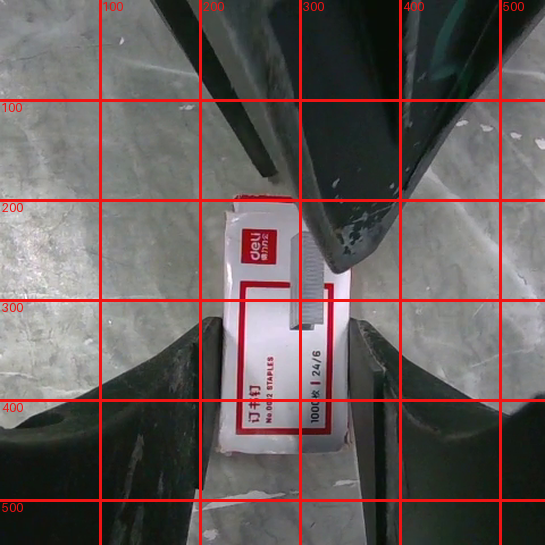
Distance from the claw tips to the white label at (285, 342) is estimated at 0.009 m.
